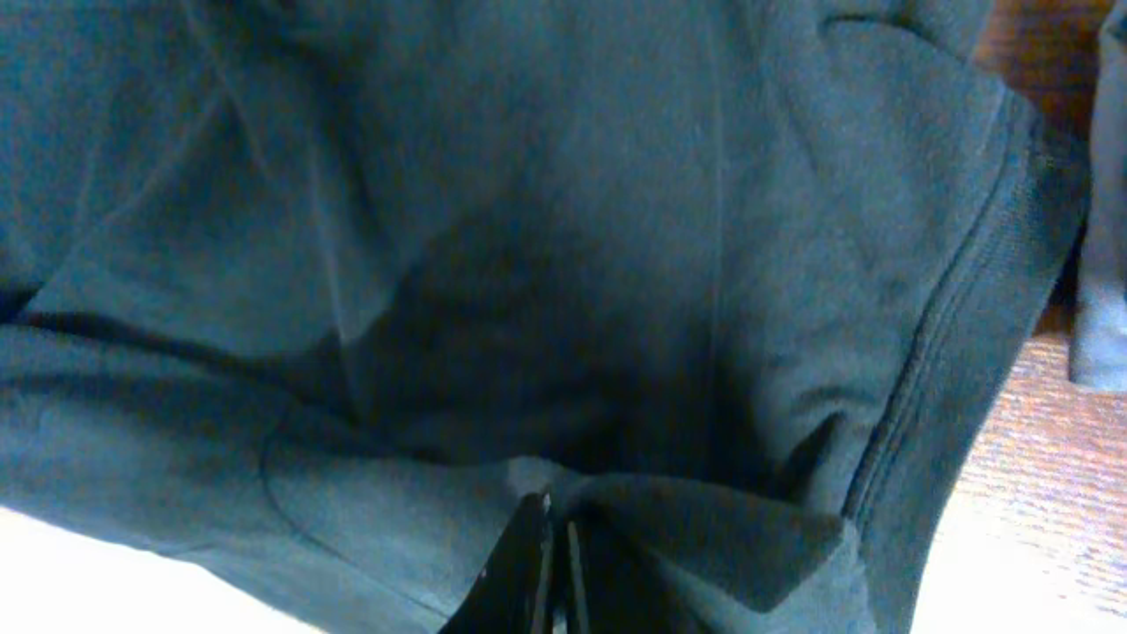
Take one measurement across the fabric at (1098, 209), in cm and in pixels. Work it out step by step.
Real span ~ 7.9 cm
Opposite edges: (1098, 78), (1098, 390)
Span in pixels = 390 - 78 = 312 px
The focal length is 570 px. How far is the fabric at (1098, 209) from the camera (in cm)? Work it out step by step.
Distance from the camera = focal length * real span / span in pixels = 570 * 7.9 / 312 = 14.4 cm
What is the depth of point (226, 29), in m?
0.233
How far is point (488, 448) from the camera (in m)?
0.212
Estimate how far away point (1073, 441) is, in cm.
16.2
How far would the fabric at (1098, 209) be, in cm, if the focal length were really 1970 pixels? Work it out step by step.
Distance from the camera = focal length * real span / span in pixels = 1970 * 7.9 / 312 = 49.9 cm
